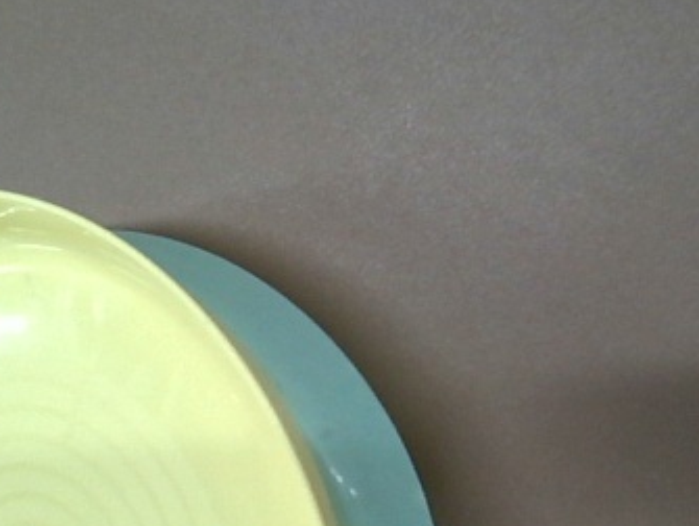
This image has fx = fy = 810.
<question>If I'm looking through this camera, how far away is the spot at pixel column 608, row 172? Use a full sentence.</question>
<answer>The camera is separated from the spot at pixel column 608, row 172 by 170 mm.</answer>
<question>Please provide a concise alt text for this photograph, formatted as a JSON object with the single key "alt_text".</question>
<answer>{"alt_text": "A glossy yellow dish overlapping a teal round dish on a plain greyish-brown surface"}</answer>
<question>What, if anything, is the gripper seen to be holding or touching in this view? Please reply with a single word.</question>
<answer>Nothing</answer>
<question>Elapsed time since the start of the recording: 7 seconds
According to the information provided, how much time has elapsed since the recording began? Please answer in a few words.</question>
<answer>7 seconds</answer>
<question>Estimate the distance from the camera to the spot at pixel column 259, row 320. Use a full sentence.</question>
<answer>The spot at pixel column 259, row 320 is at a depth of 191 mm.</answer>
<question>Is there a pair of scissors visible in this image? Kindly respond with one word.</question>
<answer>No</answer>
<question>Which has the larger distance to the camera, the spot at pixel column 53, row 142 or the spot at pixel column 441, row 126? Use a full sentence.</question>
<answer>Of the spot at pixel column 53, row 142 and the spot at pixel column 441, row 126, the one farther from the camera is the spot at pixel column 53, row 142.</answer>
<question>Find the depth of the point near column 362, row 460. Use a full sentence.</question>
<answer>The estimated depth of the point near column 362, row 460 from the camera is 178 mm.</answer>
